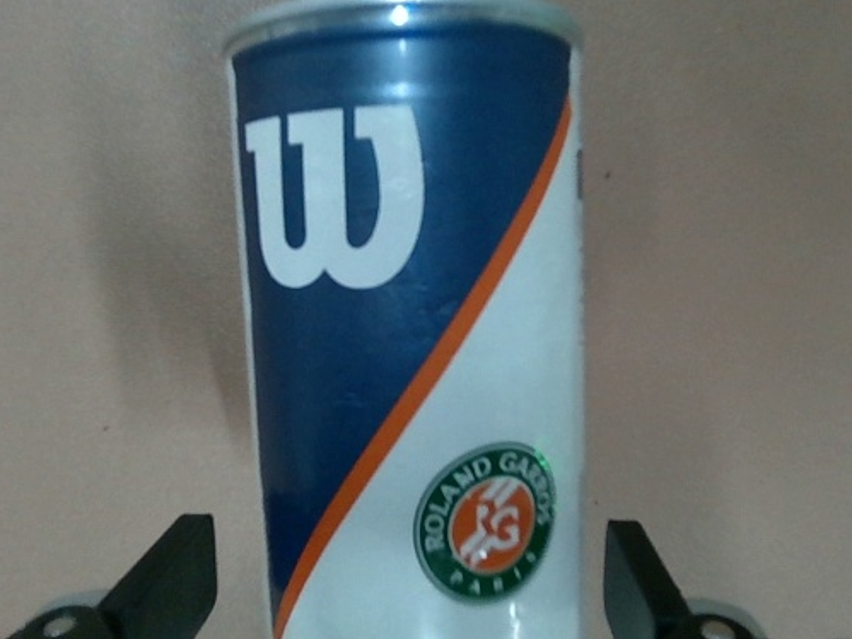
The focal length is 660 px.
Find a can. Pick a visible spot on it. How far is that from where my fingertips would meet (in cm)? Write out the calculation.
Where the fingertips would meet: at (411, 556), depth ≈ 16.4 cm
Can: at (407, 120), depth ≈ 10.7 cm
Ahead = object depth − fingertip depth = 10.7 − 16.4 = -5.7 cm
Right of the fingertips ≈ 0.3 cm
Down from the fingertips ≈ -9.2 cm
Straight-line distance = √(ahead² + right² + down²) = √((-5.7)² + 0.3² + (-9.2)²) = 10.8 cm
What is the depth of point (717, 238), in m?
0.192
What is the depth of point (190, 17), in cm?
17.2
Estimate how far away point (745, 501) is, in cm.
20.3
